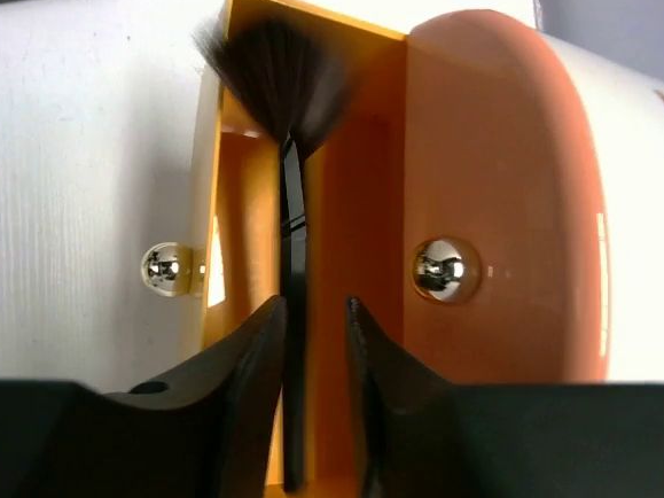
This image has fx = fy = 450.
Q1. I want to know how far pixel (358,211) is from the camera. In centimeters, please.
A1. Estimated at 25.3 cm.

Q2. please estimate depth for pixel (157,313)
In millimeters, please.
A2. About 304 mm.

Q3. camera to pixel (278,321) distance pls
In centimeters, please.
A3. Roughly 12.9 cm.

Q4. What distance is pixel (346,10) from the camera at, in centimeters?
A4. It's about 39.2 cm away.

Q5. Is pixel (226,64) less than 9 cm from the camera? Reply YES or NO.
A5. NO.

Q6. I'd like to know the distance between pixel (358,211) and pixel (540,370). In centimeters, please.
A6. Around 15.0 cm.

